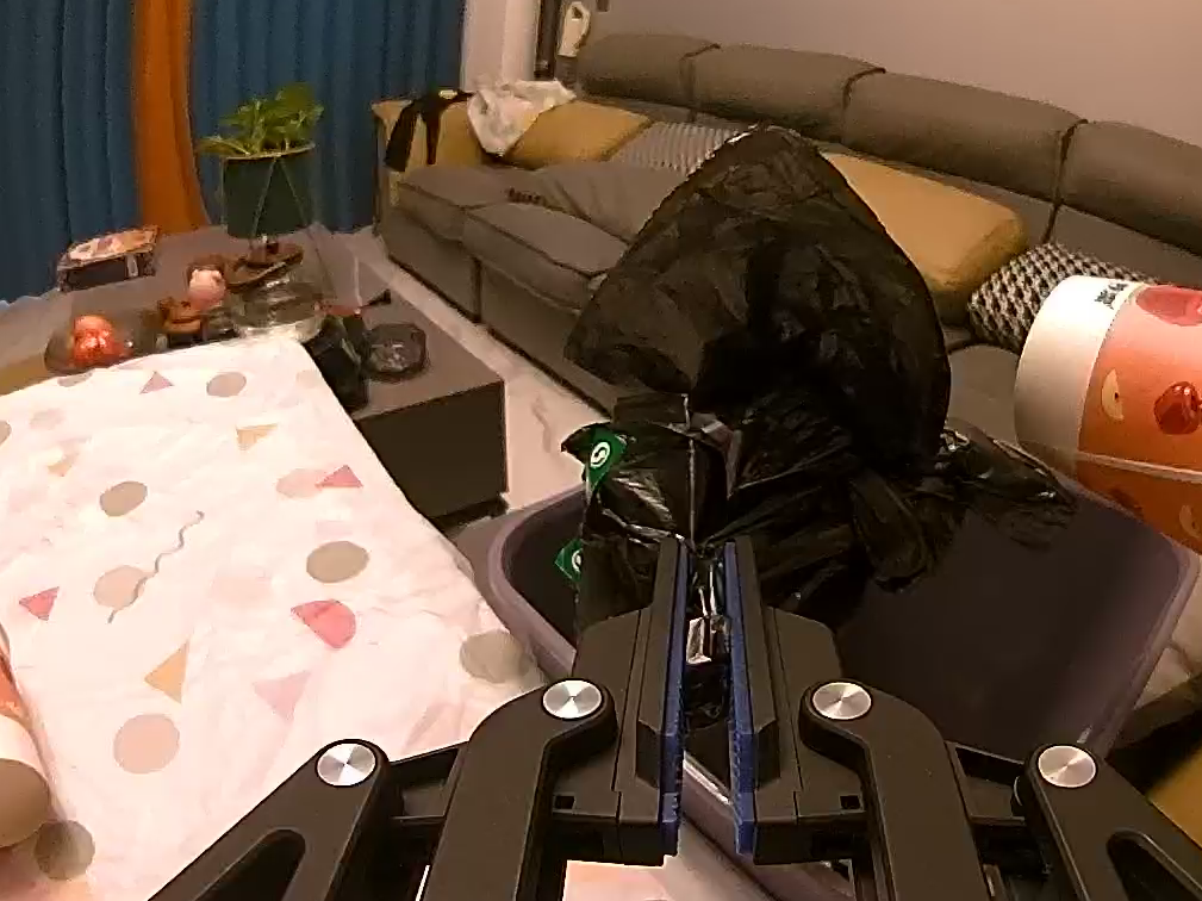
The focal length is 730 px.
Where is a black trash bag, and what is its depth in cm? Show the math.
Pixel: (764, 298)
Edges: (620, 261), (854, 605)
Span in the image = √((854 − 620)² + (605 − 261)²) = 416 px
Real span ≈ 9.0 cm
Distance from the camera = focal length × real span ÷ span in the image = 730 × 9.0 ÷ 416 = 15.8 cm
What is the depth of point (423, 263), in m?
2.290
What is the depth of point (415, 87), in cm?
291.9
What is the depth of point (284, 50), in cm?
242.1
